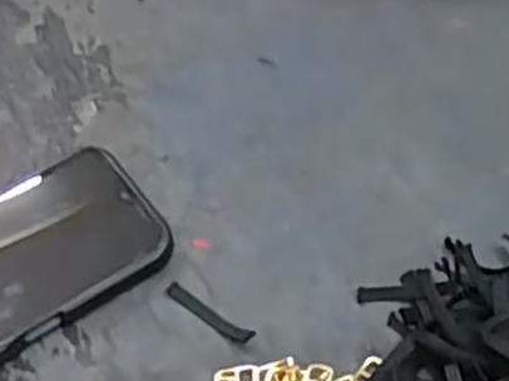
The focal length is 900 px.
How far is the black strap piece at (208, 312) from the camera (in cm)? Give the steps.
Edges: (166, 288), (250, 342)
Actual size ≈ 4.3 cm
Size in the image = √((250 − 166)² + (342 − 288)²) = 100 px
Depth = focal length × actual size ÷ size in the image = 900 × 4.3 ÷ 100 = 38.7 cm
